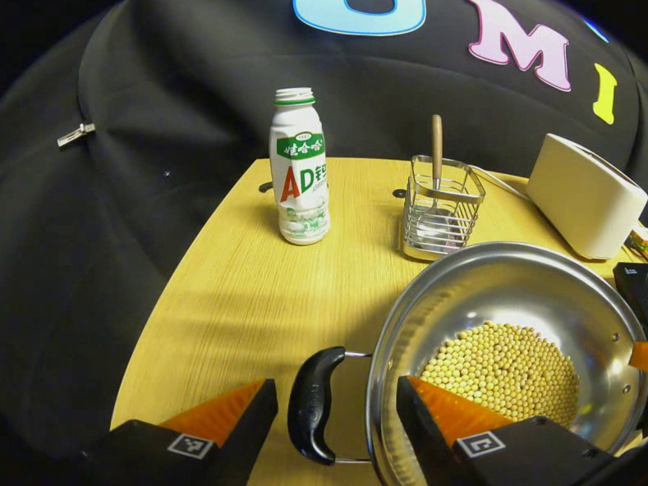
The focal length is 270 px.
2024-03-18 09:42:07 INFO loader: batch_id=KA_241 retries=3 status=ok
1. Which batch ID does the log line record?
The batch ID is KA_241.
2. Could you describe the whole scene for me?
A robot gripper with black and orange fingers reaches over a light wooden table, where a shiny metal pan holds a heap of small, round, yellowish beans. Further back are a white bottle with green and red print, a small wire basket with a wooden-handled utensil in it, and a cream-coloured appliance. Behind the table hangs a black cloth decorated with colourful letters.
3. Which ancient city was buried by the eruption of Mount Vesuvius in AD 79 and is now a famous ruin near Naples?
It was Pompeii.
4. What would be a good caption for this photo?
Gripper fingers beside a pan of yellowish beans on a wooden table.
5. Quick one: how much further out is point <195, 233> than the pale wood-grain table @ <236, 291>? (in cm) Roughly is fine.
38
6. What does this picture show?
It shows a light wooden table holding a metal pan of round yellowish beans, a white bottle, a wire basket with a wooden-handled utensil and a cream-coloured appliance, with black and orange gripper fingers in the foreground.
